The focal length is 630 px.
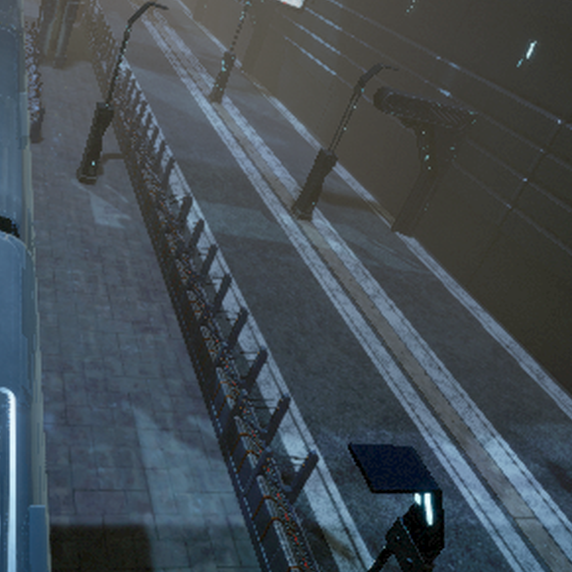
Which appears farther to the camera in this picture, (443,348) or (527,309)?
(527,309)

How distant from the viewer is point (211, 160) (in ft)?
76.4

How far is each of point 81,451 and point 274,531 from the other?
3.28 meters

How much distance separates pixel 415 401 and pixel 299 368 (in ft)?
9.18

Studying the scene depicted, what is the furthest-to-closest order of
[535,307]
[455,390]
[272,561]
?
[535,307], [455,390], [272,561]

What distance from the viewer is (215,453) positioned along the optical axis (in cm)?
1193

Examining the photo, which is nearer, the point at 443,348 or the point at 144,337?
the point at 144,337

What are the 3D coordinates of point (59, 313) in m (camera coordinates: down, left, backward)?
(0.57, 4.84, -13.01)

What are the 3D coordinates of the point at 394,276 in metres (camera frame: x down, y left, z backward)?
(-0.50, -3.14, -21.00)

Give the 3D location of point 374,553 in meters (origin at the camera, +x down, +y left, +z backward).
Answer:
(4.26, -1.26, -11.82)

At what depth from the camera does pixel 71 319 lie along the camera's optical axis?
42.7 ft

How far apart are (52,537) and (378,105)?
628 inches

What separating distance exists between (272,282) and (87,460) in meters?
8.28

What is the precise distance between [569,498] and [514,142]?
33.7ft

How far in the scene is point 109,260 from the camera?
1532 centimetres

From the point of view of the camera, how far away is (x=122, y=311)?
14.0 meters

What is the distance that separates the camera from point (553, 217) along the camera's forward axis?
1949cm

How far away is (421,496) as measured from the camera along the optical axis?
512cm

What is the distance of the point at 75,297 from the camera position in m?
13.6

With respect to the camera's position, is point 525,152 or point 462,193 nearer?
point 525,152

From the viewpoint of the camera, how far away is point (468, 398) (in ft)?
55.6

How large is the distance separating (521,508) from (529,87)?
40.8 ft

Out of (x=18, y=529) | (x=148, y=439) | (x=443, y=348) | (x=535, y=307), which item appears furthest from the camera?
(x=535, y=307)
